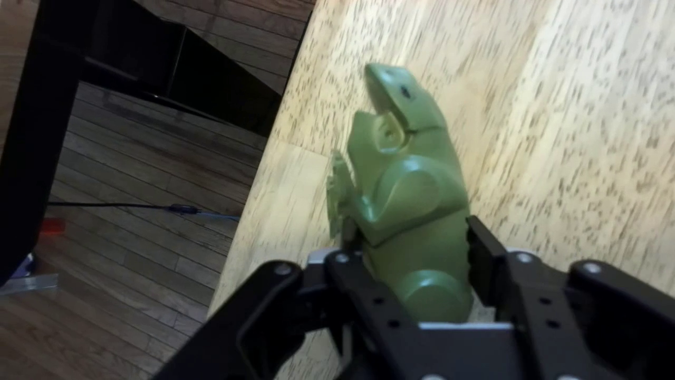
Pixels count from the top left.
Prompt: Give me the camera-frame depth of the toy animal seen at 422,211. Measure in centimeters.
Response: 14.0 cm.

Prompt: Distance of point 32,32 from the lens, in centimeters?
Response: 32.3 cm.

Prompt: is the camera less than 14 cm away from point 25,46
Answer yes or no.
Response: No.

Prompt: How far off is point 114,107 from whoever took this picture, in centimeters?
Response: 118.3 cm.

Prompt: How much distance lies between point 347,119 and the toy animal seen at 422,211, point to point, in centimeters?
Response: 7.2 cm.

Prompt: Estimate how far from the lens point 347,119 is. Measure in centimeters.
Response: 19.1 cm.

